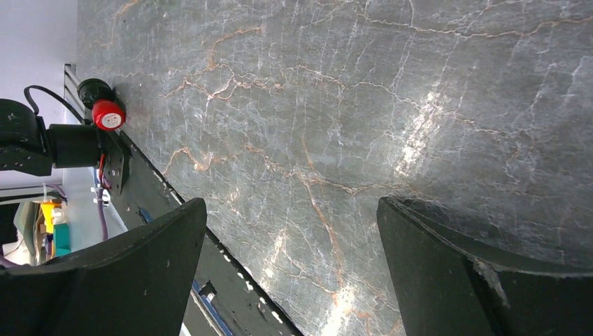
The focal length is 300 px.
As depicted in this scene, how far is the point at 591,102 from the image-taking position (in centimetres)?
10.0

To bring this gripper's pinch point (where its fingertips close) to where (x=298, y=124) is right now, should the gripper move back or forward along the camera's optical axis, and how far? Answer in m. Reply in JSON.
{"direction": "forward", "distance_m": 0.041}

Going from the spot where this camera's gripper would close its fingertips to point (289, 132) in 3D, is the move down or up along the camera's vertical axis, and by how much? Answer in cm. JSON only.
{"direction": "up", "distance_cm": 4.0}

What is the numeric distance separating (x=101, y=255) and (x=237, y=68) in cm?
18.1

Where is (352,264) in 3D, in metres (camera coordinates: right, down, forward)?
(0.032, 0.054, 0.169)

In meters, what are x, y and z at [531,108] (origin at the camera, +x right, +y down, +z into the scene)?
(0.087, -0.022, 0.111)

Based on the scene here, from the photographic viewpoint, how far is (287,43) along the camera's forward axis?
0.629ft

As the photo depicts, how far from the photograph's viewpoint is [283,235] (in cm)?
20.6

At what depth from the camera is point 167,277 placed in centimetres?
10.3

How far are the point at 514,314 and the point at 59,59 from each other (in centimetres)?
81.9

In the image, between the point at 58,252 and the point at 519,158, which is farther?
the point at 58,252

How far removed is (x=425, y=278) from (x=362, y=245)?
0.069 m

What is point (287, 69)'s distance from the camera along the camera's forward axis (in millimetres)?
193

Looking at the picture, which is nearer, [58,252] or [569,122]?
[569,122]

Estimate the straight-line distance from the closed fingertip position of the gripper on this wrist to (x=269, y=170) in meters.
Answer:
0.066

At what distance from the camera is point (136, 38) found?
0.362m

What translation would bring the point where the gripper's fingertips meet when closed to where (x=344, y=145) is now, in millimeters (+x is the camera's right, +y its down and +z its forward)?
(29, -30, 18)

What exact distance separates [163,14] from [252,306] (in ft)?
0.965

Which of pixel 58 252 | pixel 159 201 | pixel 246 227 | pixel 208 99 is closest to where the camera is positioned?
pixel 246 227

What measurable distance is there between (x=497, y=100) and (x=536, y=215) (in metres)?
0.046

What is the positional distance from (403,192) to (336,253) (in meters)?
0.056

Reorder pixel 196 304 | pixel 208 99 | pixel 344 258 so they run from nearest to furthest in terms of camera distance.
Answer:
pixel 344 258 → pixel 208 99 → pixel 196 304

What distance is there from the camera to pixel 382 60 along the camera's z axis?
0.489 feet

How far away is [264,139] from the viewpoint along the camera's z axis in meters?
0.213

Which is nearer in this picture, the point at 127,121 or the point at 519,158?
the point at 519,158

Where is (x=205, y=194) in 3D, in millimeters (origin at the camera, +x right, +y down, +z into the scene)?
(-80, 23, 273)

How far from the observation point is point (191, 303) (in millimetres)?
296
